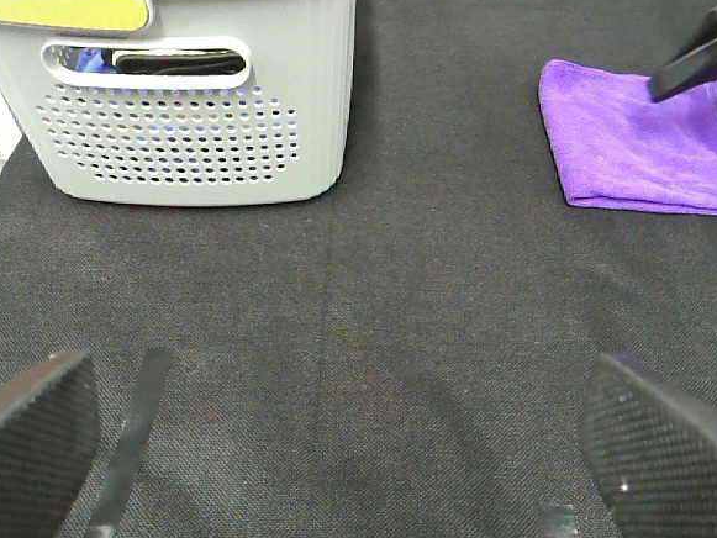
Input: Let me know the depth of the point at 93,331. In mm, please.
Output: 410mm.
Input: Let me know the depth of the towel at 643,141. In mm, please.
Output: 490mm.
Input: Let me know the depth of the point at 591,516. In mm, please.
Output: 333mm.
